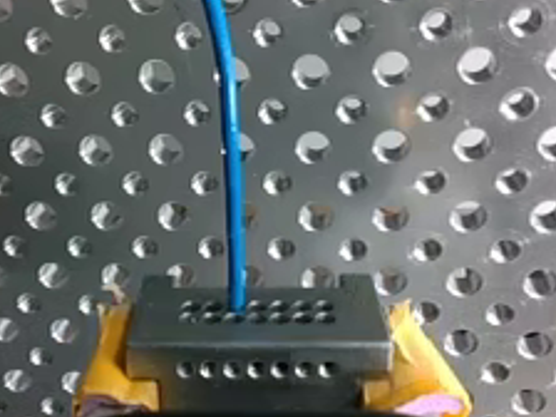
Prompt: Can you measure the surface at (251, 361) to the surface at (443, 204)?
Response: 100 millimetres.

Prompt: Which has the lower depth value, the surface at (140, 227) or the surface at (251, 3)?
Response: The surface at (251, 3).

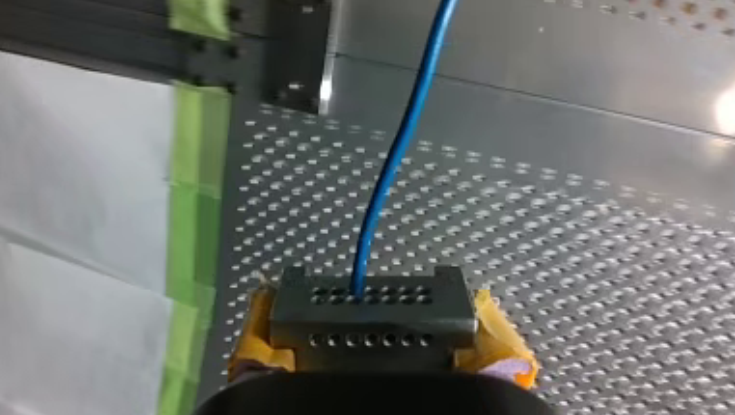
Prompt: Can you measure the surface at (728, 209) to the surface at (566, 300)?
Response: 138 millimetres.

